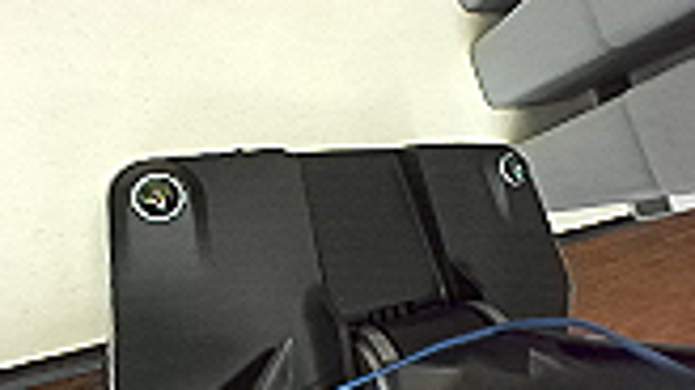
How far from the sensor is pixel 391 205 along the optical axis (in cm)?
58.7

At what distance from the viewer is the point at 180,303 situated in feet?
1.37

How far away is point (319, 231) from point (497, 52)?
72.5 centimetres

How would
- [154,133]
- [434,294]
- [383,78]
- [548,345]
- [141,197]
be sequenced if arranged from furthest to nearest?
[383,78] > [154,133] > [434,294] > [141,197] > [548,345]

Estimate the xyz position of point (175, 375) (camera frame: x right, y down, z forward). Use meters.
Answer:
(-0.177, 0.186, 0.397)

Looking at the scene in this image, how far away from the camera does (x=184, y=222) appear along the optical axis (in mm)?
443

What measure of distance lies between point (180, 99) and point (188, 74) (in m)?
0.06

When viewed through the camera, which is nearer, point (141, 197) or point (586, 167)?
point (141, 197)

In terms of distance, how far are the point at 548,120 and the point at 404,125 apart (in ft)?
1.42

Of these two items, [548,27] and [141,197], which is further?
[548,27]

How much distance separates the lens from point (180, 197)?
17.32 inches

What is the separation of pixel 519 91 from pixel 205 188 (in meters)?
0.81

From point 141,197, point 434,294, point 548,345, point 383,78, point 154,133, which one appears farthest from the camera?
point 383,78

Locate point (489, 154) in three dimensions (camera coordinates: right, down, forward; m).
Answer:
(0.238, -0.068, 0.646)

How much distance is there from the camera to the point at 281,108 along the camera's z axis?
2.762 ft

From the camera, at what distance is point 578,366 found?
25.0 centimetres

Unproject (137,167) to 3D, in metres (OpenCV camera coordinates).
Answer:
(-0.237, -0.031, 0.435)

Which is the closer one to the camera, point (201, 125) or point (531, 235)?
point (531, 235)

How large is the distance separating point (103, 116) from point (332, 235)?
512 mm

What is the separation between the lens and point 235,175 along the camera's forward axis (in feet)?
1.58

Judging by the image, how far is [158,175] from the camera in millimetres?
437

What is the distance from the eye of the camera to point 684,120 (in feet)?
2.10

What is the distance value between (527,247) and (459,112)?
48.1cm
